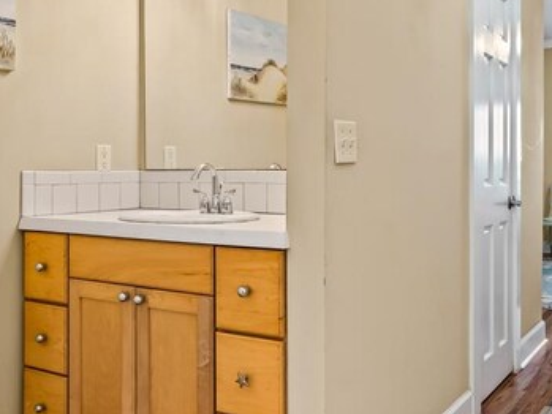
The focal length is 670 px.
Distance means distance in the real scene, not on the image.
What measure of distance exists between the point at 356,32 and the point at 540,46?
2.41m

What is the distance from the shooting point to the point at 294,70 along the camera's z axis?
1.74 m

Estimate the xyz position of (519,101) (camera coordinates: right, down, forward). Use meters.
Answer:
(1.25, -0.54, 3.35)

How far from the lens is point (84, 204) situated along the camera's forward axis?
2.62 m

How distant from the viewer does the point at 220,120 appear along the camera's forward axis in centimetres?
266

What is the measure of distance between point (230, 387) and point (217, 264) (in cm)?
34

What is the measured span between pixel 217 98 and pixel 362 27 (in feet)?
3.06

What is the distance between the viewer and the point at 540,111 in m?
3.83

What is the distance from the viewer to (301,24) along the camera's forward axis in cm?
172

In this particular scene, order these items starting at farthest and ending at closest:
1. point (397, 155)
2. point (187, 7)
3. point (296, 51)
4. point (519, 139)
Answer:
point (519, 139) → point (187, 7) → point (397, 155) → point (296, 51)

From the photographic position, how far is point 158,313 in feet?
6.70

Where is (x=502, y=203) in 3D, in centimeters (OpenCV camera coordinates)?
(108, -2, 314)

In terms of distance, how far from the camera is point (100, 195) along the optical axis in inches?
106

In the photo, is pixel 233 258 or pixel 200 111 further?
pixel 200 111

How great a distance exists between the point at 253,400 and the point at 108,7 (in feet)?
5.55

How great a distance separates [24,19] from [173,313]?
1.19m

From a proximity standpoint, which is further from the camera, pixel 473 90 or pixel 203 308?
pixel 473 90

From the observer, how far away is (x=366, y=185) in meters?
1.91

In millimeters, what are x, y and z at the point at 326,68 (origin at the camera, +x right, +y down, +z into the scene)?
(130, -356, 1695)

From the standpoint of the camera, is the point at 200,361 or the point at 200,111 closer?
the point at 200,361

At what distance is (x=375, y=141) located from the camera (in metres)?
1.96

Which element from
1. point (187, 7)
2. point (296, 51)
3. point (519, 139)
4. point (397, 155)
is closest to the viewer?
point (296, 51)

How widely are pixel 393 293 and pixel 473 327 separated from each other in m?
0.83
